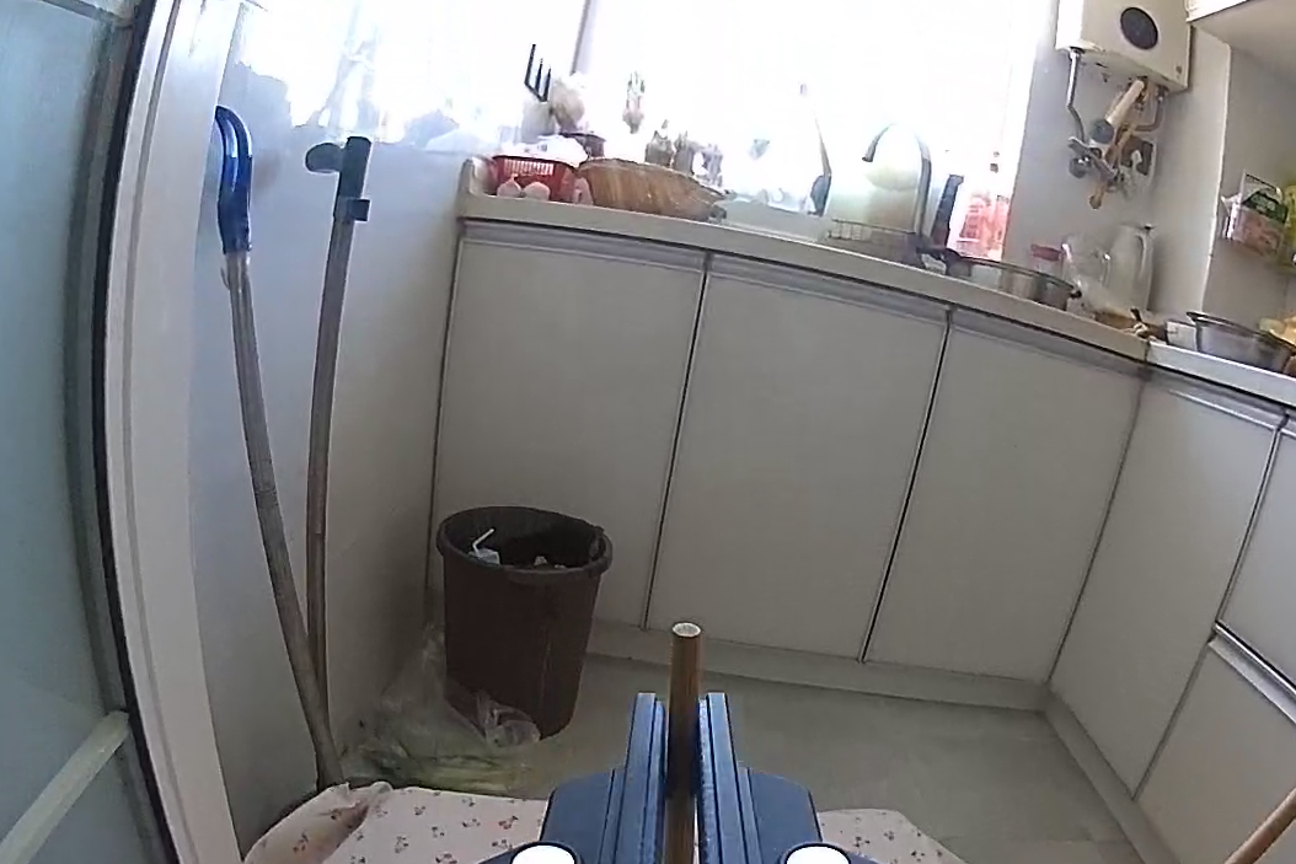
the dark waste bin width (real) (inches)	8.6
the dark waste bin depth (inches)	40.1
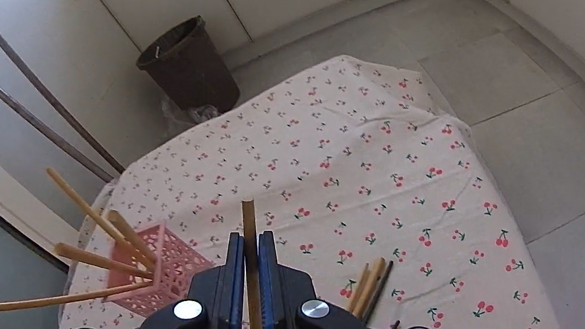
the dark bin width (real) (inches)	8.3
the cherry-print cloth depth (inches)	14.9
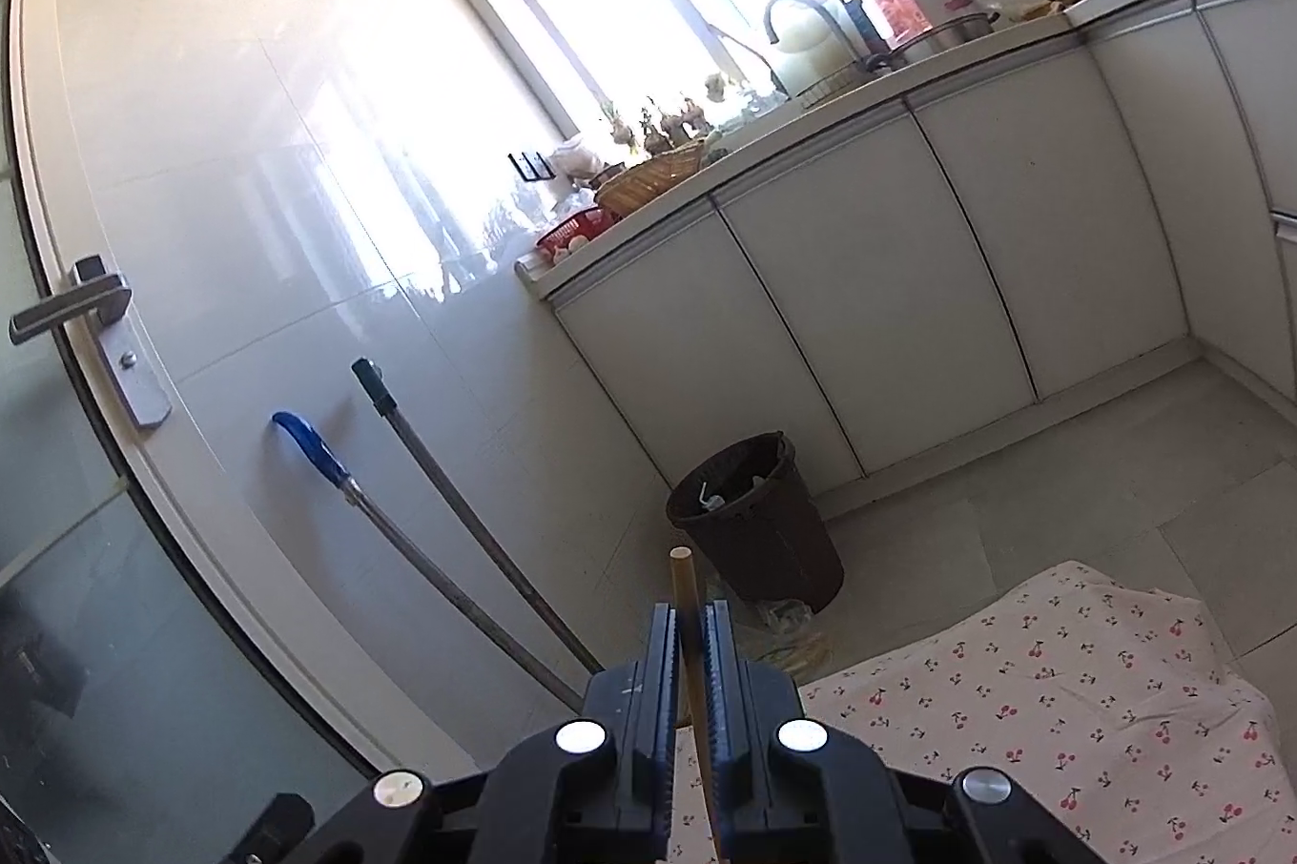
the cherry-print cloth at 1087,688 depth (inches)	14.5
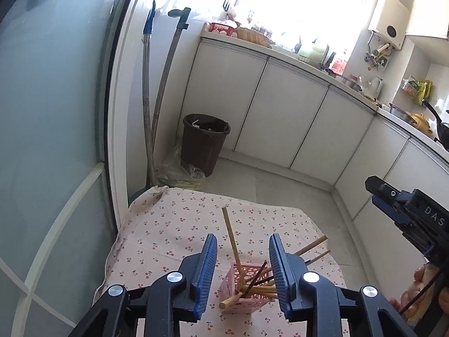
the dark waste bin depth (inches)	38.0
